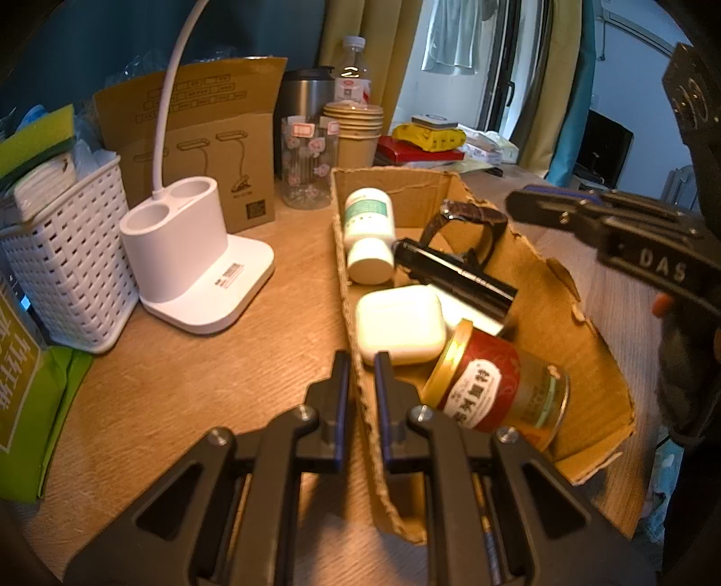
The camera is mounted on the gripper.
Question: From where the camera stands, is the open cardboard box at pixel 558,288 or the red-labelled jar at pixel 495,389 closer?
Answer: The red-labelled jar.

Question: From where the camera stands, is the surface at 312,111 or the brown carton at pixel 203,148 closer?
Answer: The brown carton at pixel 203,148.

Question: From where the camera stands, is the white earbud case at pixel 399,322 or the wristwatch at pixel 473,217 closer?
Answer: The white earbud case.

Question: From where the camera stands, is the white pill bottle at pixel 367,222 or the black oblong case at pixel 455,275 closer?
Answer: The black oblong case.

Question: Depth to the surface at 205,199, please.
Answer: About 17 cm.

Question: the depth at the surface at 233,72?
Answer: About 15 cm.

